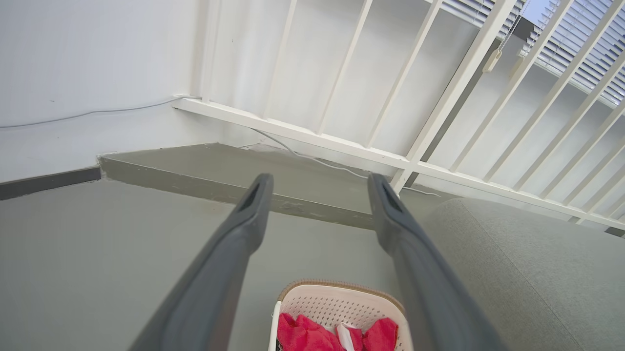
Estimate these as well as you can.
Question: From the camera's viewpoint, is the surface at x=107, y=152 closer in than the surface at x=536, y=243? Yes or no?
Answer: no

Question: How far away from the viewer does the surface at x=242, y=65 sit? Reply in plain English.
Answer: Estimated at 82.6 centimeters.

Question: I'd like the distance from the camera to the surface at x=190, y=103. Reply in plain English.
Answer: That's 73.4 centimeters.

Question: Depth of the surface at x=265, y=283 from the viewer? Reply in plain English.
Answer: Roughly 59.7 centimeters.

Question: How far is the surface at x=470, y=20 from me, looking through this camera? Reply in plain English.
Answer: That's 76.7 centimeters.

